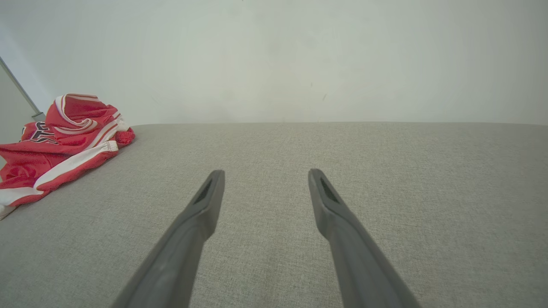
<question>Could you estimate how far the point at (x=385, y=93) is from the camera (millimetres)? Answer in JSON.</question>
<answer>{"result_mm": 485}</answer>
<question>Tell me the depth offset from the point at (x=421, y=73) to the point at (x=211, y=90). In millimetres, please. Answer in JSON.</question>
<answer>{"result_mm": 167}</answer>
<question>I'm checking: the point at (x=211, y=48) further than 1000 millimetres from the camera? Answer in JSON.</question>
<answer>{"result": false}</answer>
<question>How much more remote from the camera is the point at (x=263, y=109) than the point at (x=318, y=12) (millimetres)? Answer in JSON.</question>
<answer>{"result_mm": 160}</answer>
